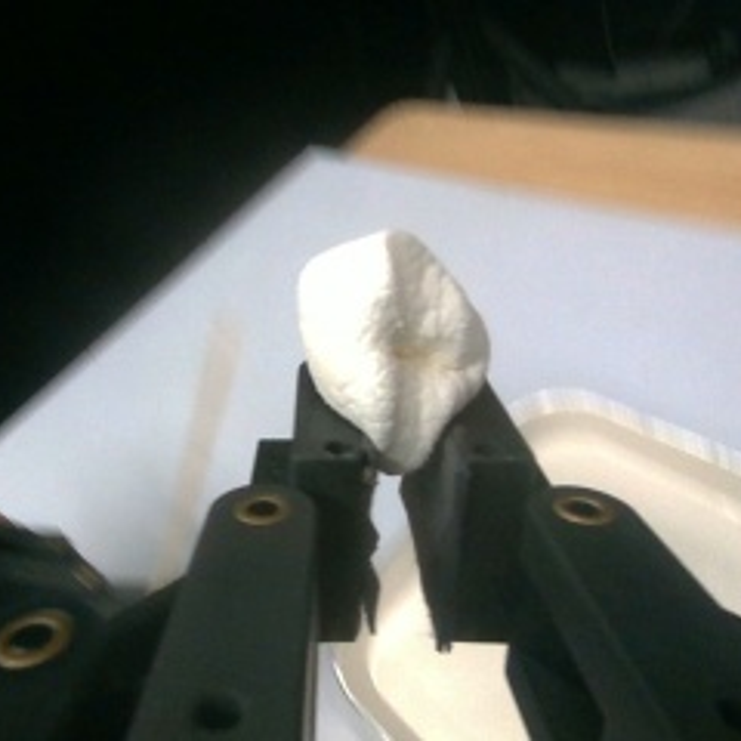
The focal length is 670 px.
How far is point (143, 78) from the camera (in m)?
1.071
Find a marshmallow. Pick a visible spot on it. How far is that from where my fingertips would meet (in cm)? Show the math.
Where the fingertips would meet: at (370, 409), depth ≈ 11.2 cm
Marshmallow: at (393, 331), depth ≈ 8.7 cm
Ahead = object depth − fingertip depth = 8.7 − 11.2 = -2.5 cm
Right of the fingertips ≈ 0.1 cm
Down from the fingertips ≈ -1.1 cm
Straight-line distance = √(ahead² + right² + down²) = √((-2.5)² + 0.1² + (-1.1)²) = 2.7 cm
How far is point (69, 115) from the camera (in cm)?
101.1
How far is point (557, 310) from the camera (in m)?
0.340
